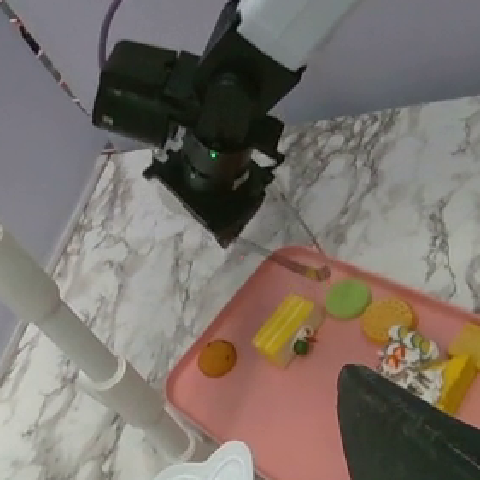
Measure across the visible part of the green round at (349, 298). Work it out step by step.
Actual span ≈ 4.2 cm
Edge pixels: (327, 298), (371, 298)
Apparent span = 371 - 327 = 44 px
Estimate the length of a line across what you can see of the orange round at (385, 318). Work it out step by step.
Actual span ≈ 4.6 cm
Edge pixels: (364, 330), (409, 305)
Apparent span = √((409 - 364)² + (330 - 305)²) = 51 px
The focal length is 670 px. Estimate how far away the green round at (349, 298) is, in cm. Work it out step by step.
Distance = focal length · actual span / apparent span = 670 · 4.2 / 44 = 64.0 cm
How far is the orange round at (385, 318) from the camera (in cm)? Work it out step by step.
Distance = focal length · actual span / apparent span = 670 · 4.6 / 51 = 60.4 cm
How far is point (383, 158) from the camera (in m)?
0.751
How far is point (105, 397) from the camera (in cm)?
51.0
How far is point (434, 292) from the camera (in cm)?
61.9
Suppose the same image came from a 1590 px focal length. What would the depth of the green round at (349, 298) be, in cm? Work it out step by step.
Distance = focal length · actual span / apparent span = 1590 · 4.2 / 44 = 151.8 cm
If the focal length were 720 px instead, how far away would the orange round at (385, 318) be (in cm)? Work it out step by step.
Distance = focal length · actual span / apparent span = 720 · 4.6 / 51 = 64.9 cm
